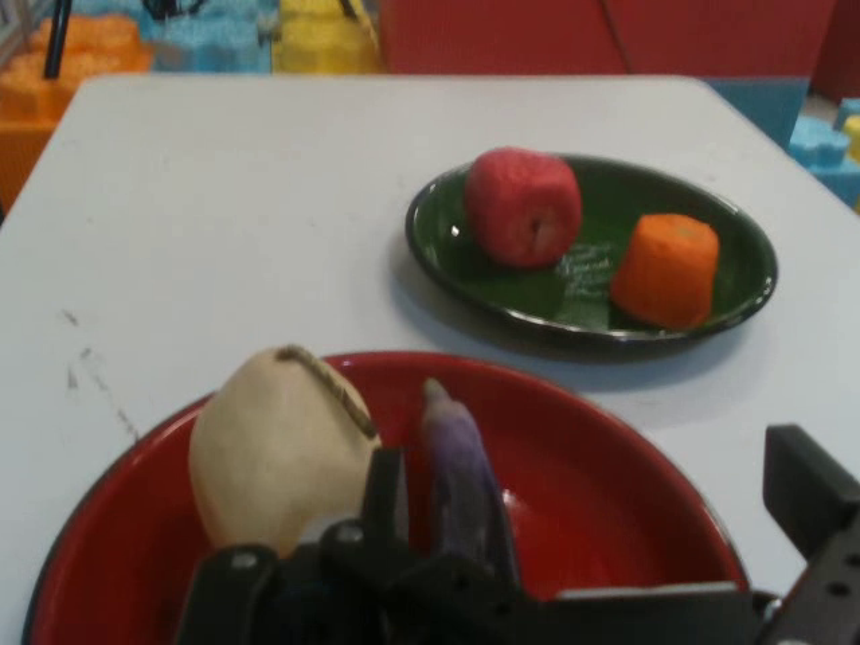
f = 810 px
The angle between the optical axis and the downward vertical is 54 degrees.
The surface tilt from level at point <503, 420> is 54 degrees.
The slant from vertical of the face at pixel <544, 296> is 89 degrees.
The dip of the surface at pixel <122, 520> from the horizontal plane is 53 degrees.
